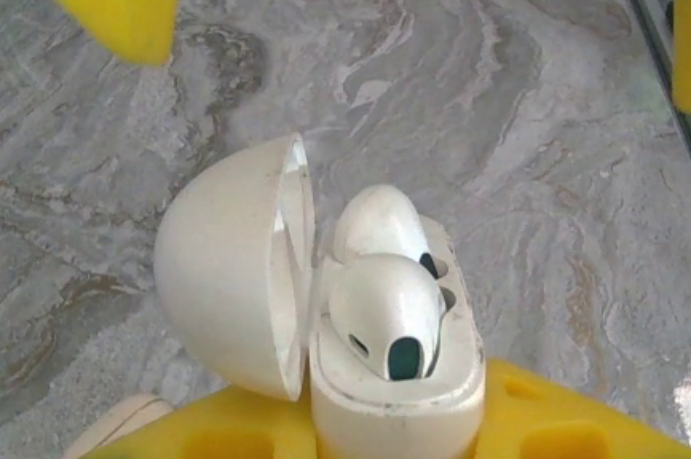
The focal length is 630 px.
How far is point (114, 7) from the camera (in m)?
0.072
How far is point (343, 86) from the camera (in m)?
0.455
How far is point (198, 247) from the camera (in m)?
0.066
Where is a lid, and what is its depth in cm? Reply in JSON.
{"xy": [233, 254], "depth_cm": 6.5}
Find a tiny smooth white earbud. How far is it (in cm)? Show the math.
Pixel: (385, 302)
Endpoints: (386, 254), (386, 378)
Apparent size = 378 - 254 = 124 px
Actual size: about 1.4 cm
Distance from the camera = focal length * actual size / apparent size = 630 * 1.4 / 124 = 7.1 cm
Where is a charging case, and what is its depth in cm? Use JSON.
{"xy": [240, 284], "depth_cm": 6.4}
